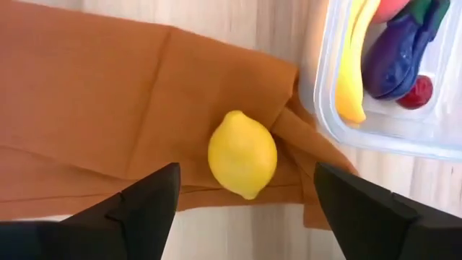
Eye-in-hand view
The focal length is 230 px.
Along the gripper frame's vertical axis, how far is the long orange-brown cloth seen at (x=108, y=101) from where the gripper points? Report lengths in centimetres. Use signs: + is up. +2.2
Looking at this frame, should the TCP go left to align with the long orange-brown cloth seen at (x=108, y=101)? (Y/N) Y
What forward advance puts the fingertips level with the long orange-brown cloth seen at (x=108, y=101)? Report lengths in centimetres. 4.9
